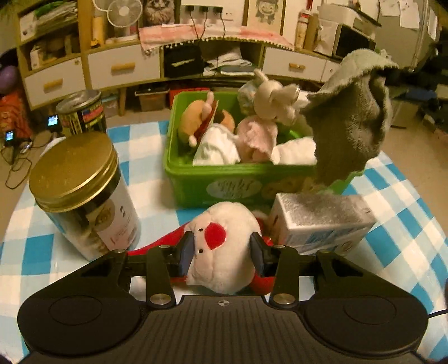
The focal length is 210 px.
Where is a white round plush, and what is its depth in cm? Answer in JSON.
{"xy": [224, 244], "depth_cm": 14.1}
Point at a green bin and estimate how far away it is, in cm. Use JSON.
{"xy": [224, 182], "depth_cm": 20.8}
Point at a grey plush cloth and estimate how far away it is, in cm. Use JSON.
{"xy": [347, 120], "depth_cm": 12.1}
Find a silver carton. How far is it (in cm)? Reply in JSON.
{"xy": [322, 221], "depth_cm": 16.0}
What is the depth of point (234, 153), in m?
0.229
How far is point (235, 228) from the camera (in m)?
0.145
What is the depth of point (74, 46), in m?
0.677
